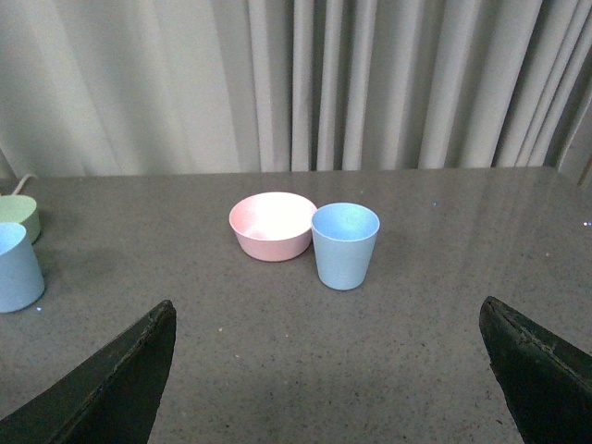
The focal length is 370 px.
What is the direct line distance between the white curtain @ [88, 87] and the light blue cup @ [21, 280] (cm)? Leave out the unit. 36.9
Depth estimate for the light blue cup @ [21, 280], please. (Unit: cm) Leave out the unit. 40.9
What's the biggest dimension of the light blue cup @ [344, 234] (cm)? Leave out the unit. 10.3
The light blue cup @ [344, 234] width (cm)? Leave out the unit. 6.8
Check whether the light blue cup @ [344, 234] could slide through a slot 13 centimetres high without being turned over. Yes.
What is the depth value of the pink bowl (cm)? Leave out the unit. 54.7
